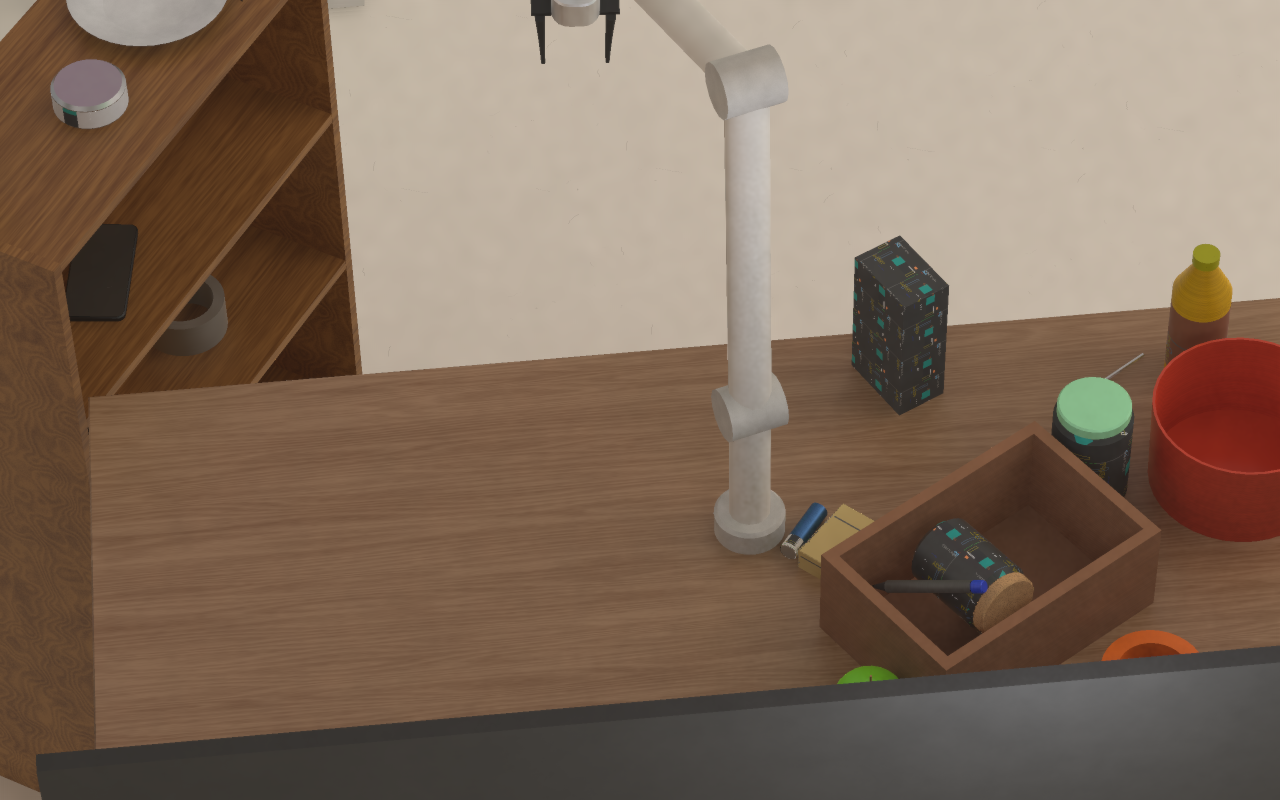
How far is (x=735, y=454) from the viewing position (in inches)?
182.50

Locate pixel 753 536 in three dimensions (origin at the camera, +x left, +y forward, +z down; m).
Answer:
(-0.123, 4.703, 0.148)

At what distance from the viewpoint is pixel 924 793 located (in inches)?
163.21

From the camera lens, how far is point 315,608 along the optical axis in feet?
15.38

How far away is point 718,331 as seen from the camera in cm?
607.9

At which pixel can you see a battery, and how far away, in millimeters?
(803, 530), 4723 millimeters

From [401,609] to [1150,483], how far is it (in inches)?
32.85

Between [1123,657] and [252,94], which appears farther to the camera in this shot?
[252,94]

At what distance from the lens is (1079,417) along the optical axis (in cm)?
467.0

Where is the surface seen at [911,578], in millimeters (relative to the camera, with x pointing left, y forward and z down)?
(-293, 4696, 193)

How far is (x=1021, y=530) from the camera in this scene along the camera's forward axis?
4.74m

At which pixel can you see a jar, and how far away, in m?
(971,561), 4.549 m

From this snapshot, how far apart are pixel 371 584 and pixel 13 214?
1.891 feet

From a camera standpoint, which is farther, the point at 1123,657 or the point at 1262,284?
the point at 1262,284

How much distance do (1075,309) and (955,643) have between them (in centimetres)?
153.5

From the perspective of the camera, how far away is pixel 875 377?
15.981 feet

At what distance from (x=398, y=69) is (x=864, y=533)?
2050 mm

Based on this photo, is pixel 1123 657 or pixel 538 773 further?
pixel 1123 657

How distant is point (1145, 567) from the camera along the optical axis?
4.61 meters
